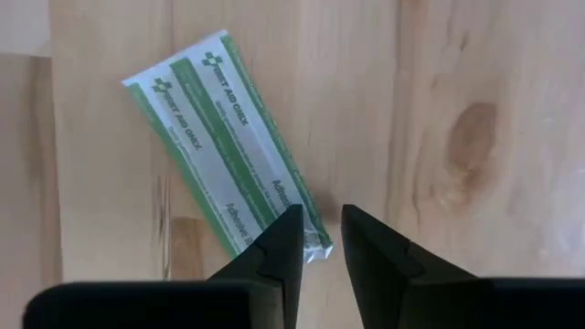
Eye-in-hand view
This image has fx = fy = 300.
Input: From this vantage point, how far off is the spot at (67, 196)?
Output: ~11.3 cm
Input: If I drew a straight line from the spot at (38, 51) to the spot at (26, 143), how long would it be?
Output: ~3.4 cm
Input: Depth of the spot at (26, 143) from the viewer?
Output: ~11.0 cm
Input: From this vantage point, how far off is the spot at (206, 171)?
Output: ~11.0 cm
Input: How far is the spot at (265, 102) from where the picture was taken?
Output: ~10.6 cm
Input: What's the z-distance of the spot at (38, 51) from the camera?
Output: ~10.5 cm
